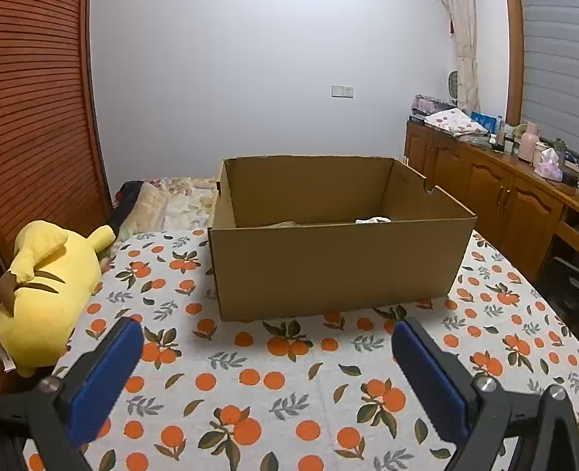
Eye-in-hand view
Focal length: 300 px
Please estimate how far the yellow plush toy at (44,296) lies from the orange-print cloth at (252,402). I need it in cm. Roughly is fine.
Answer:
44 cm
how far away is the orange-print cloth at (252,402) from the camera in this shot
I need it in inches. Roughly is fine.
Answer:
9 in or so.
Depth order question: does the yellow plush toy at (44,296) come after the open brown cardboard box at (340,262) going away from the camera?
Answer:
yes
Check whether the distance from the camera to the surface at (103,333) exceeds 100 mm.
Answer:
yes
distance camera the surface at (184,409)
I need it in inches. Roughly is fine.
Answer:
9 in, roughly.
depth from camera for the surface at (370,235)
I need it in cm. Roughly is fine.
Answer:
Around 29 cm.
